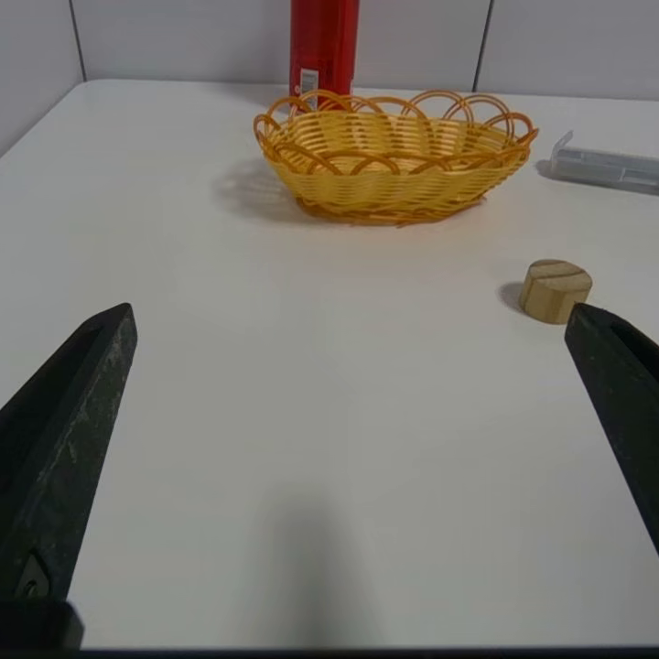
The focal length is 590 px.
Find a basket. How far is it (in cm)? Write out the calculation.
Pixel: (451, 161)
Endpoints: (264, 156), (527, 158)
Apparent size = sqrt((527 - 264)**2 + (158 - 156)**2) = 263 px
Physical size ~ 16.3 cm
Distance = focal length * physical size / apparent size = 590 * 16.3 / 263 = 36.6 cm
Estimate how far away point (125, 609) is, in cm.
18.7
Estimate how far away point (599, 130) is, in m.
0.53
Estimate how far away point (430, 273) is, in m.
0.34
